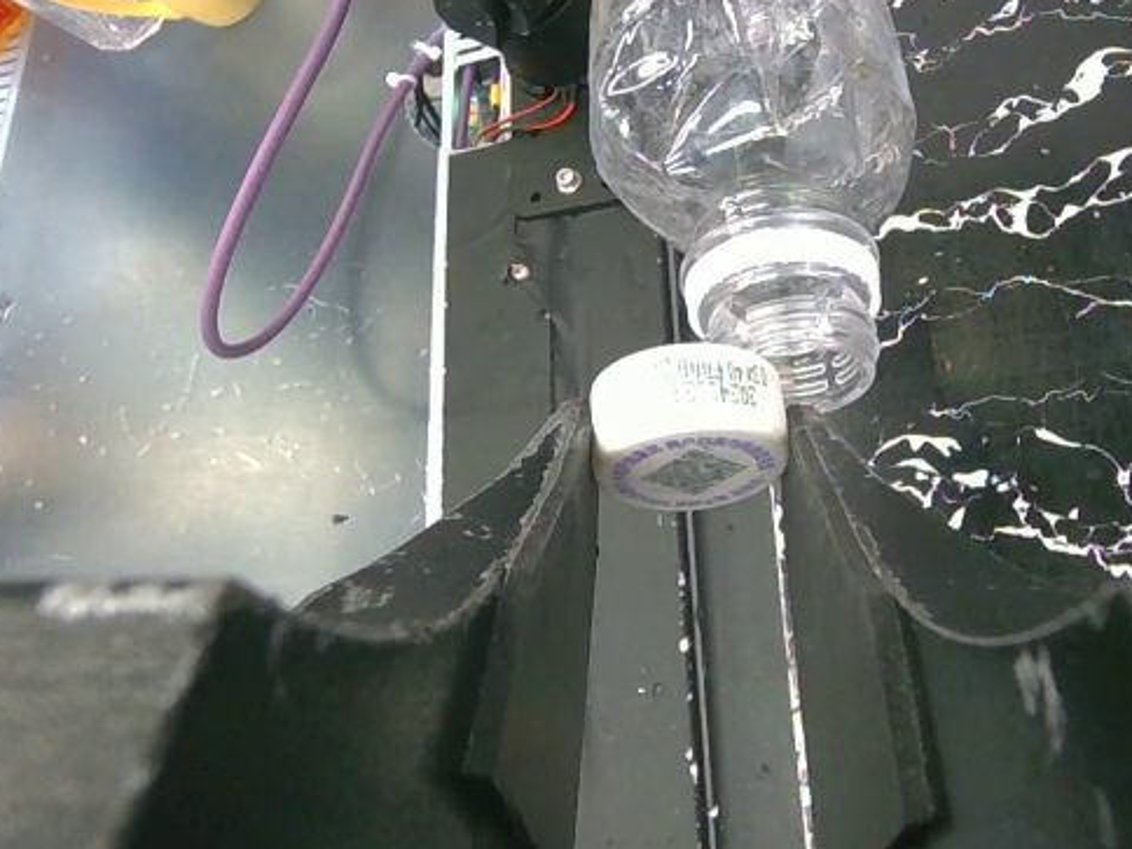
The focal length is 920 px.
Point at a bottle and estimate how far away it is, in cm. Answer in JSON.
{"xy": [754, 125], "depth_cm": 15.6}
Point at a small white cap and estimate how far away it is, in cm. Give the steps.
Pixel: (686, 417)
Edge pixels: (594, 434), (785, 419)
Size in the image = sqrt((785 - 594)^2 + (434 - 419)^2) = 192 px
Actual size: about 2.7 cm
Depth = focal length * actual size / size in the image = 920 * 2.7 / 192 = 12.9 cm
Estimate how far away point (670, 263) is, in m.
0.47
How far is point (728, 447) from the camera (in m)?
0.13
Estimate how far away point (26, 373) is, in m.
0.55
